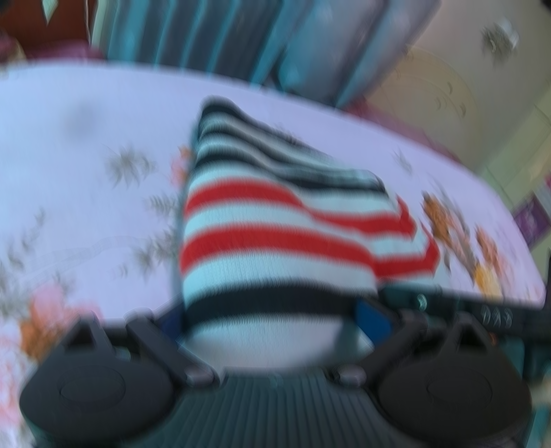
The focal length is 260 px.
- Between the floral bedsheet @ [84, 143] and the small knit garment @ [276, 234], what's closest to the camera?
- the small knit garment
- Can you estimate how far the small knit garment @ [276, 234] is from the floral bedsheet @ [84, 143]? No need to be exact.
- 20cm
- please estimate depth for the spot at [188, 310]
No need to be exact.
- 11cm
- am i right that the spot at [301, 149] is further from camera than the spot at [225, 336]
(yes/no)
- yes
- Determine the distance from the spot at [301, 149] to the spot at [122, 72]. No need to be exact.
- 29cm
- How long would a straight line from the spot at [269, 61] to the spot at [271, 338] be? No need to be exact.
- 135cm
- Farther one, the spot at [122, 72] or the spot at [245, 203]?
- the spot at [122, 72]
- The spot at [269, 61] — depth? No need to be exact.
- 114cm
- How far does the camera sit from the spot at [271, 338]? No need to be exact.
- 10cm
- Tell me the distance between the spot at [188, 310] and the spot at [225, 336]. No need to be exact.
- 2cm
